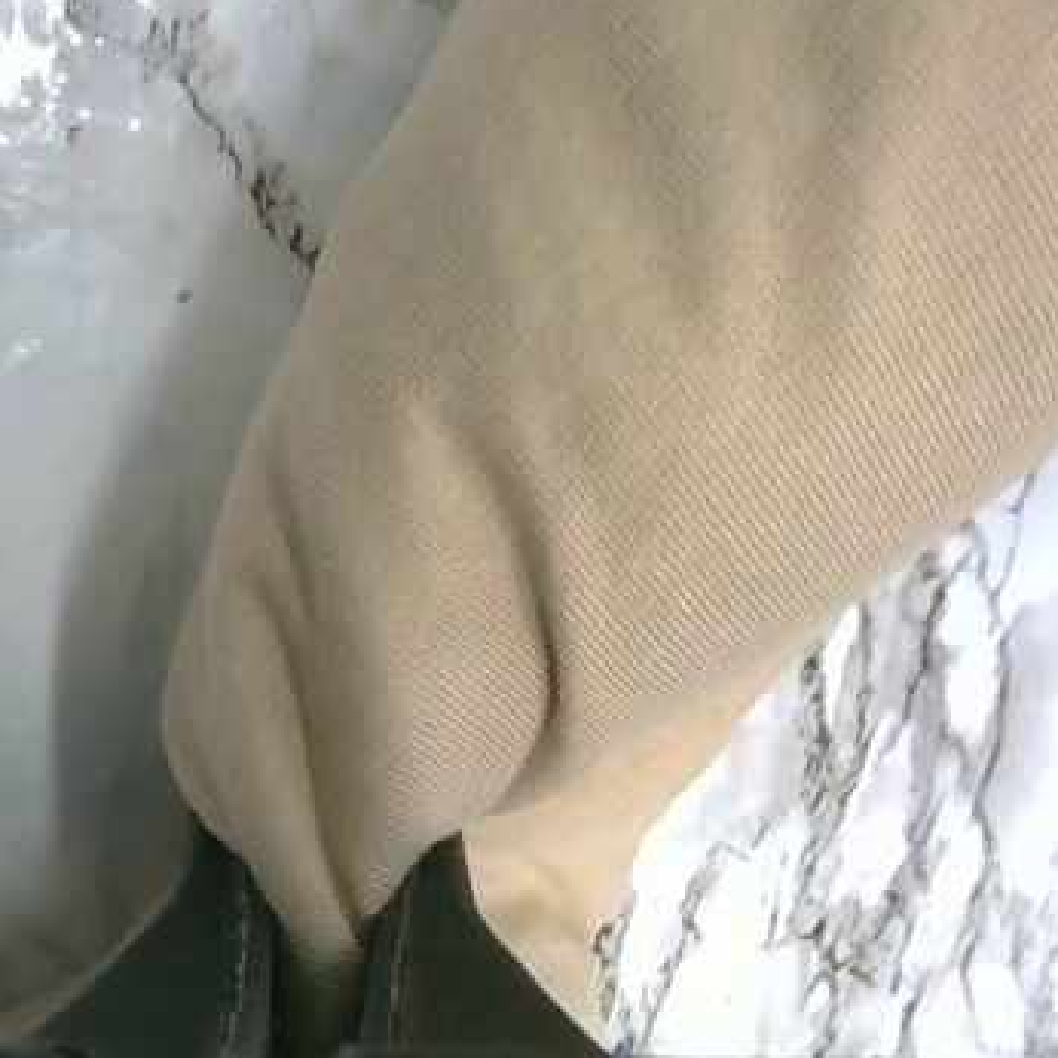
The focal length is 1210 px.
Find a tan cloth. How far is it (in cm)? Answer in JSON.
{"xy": [744, 249], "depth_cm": 10.1}
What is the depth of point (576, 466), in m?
0.10
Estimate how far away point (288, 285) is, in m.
0.14
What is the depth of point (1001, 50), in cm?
9.9
